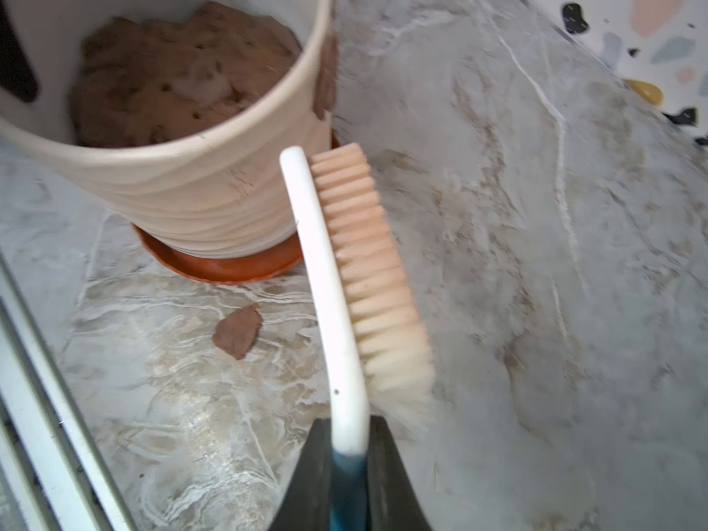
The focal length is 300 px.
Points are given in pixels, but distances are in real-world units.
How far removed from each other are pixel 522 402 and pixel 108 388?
37.5 centimetres

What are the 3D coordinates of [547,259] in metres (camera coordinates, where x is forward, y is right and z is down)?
(0.322, 0.208, -0.006)

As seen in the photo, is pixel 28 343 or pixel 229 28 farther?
pixel 28 343

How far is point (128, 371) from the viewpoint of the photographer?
0.264 meters

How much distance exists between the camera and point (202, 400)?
0.858 feet

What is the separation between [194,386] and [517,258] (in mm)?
340

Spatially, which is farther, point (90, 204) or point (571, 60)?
point (571, 60)

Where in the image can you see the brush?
(346, 284)

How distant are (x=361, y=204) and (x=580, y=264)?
326 millimetres

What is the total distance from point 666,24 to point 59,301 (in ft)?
2.413

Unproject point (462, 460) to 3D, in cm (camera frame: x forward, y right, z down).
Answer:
(26.3, 9.5, 16.0)

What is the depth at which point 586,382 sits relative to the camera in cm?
28.9

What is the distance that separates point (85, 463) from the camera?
24.3 cm

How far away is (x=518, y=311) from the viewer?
304 mm

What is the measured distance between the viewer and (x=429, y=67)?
38.8 cm

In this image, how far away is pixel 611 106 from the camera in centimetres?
38.9

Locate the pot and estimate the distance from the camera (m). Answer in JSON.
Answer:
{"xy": [189, 193], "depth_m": 0.159}

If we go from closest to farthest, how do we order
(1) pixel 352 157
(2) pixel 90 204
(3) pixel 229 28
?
(1) pixel 352 157 → (3) pixel 229 28 → (2) pixel 90 204

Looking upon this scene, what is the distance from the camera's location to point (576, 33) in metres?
0.437
